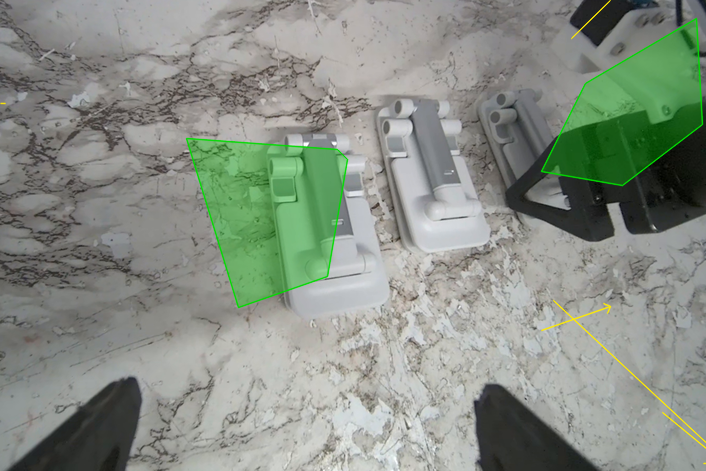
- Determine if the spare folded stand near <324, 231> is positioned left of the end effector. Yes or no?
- no
